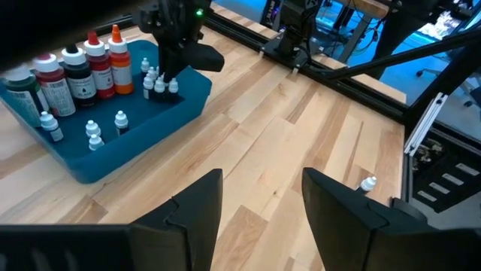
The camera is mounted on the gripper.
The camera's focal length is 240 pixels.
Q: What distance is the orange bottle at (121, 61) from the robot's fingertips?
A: 393 mm.
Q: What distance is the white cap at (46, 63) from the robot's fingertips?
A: 365 mm.
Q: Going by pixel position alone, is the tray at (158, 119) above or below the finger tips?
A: Above.
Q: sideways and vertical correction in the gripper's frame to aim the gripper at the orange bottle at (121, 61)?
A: Left: 214 mm; up: 37 mm.
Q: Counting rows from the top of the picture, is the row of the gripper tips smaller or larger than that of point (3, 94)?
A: Larger.
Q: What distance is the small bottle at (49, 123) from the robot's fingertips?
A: 352 mm.
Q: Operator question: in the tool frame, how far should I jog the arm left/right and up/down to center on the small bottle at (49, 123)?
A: Left: 274 mm; down: 39 mm.
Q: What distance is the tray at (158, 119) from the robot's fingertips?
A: 286 mm.
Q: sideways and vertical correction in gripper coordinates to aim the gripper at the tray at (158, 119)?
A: Left: 135 mm; down: 41 mm.
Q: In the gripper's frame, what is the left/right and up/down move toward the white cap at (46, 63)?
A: Left: 273 mm; up: 39 mm.
